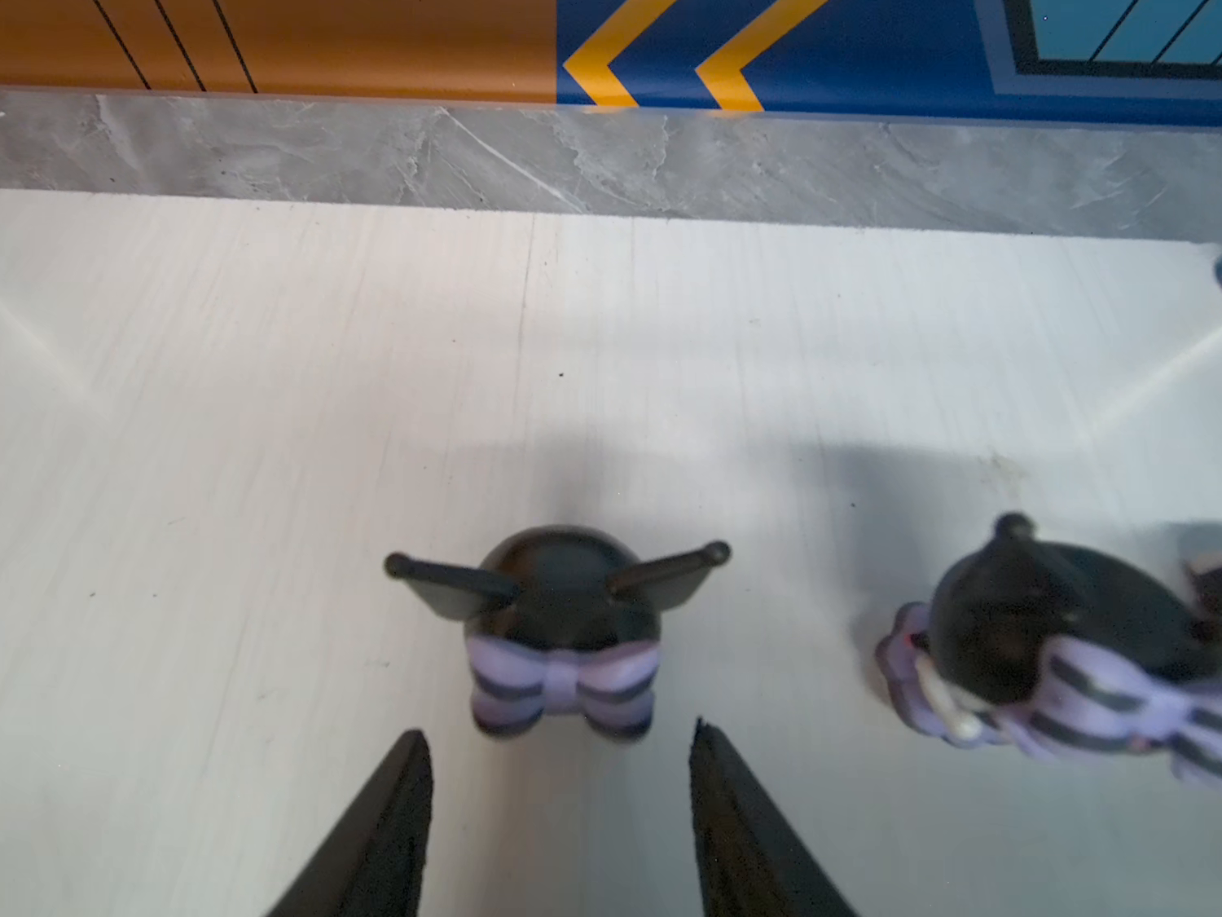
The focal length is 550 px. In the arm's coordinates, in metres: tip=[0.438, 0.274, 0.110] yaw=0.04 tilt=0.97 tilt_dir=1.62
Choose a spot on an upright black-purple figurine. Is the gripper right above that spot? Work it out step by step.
Upright black-purple figurine: pixel (562, 631)
Going straight down, the gripper lands at: (566, 763)
Gap right in the picture: about 0.001 m
Gap up in the picture: about 0.017 m
Picture right, in the arm's axes = (cos(yaw), sin(yaw)) = (cos(0.04), sin(0.04)) = (0.999, 0.040)
Picture up, in the arm's axes = (-sin(yaw), cos(yaw)) = (-0.040, 0.999)
Move = gap right * picture right + gap up * picture up = 0.001 * (0.999, 0.040) + 0.017 * (-0.040, 0.999) = (0.000, 0.017) m
New position = tip + move = (0.438, 0.274) + (0.000, 0.017) = (0.438, 0.291) m
Length of the move = sqrt(0.000^2 + 0.017^2) = 0.017 m
Lined up (within 0.02 m)? 0.017 < 0.02, so yes
